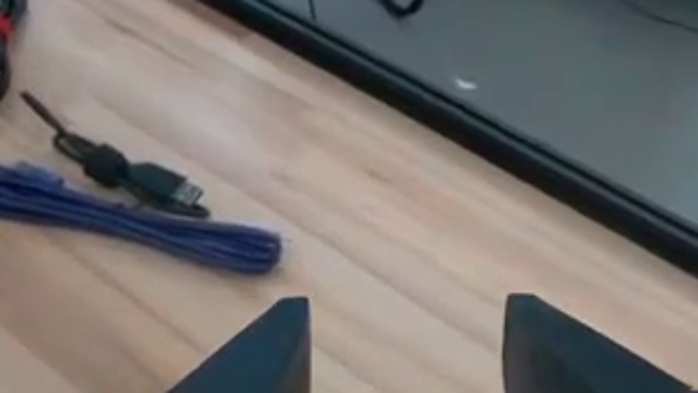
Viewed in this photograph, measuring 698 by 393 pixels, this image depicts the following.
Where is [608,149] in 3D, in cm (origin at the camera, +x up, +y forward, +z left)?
(12.0, 196.0, -66.9)

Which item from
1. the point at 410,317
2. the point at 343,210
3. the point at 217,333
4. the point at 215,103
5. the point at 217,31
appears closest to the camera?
the point at 217,333

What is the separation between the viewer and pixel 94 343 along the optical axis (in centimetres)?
34.5

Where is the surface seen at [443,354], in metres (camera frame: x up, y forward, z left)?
(-0.079, 0.378, -0.047)

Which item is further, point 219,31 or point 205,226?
point 219,31

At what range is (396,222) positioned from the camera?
1.432 ft

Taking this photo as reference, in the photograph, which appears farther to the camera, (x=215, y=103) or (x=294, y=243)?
(x=215, y=103)

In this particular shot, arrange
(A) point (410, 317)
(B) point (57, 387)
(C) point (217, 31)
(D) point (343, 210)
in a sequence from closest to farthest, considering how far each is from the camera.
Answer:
1. (B) point (57, 387)
2. (A) point (410, 317)
3. (D) point (343, 210)
4. (C) point (217, 31)

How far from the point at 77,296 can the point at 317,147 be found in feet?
0.57

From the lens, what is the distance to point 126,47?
0.50 m

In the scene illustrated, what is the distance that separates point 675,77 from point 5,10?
7.112 feet

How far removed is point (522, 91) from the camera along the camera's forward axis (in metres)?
2.06

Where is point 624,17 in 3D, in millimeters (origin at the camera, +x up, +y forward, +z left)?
(582, 2459, -894)

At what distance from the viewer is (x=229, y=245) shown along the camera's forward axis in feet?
1.26

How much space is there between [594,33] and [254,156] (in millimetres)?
2123

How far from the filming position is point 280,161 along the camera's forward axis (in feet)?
1.49

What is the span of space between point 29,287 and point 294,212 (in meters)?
0.14

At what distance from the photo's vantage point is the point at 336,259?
0.41 m

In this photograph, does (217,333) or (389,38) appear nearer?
(217,333)

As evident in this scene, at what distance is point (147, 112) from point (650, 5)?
2.45 metres

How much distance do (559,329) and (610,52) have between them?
2372mm

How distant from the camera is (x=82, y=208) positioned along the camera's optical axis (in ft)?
1.27

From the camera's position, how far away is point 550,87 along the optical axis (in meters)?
2.10
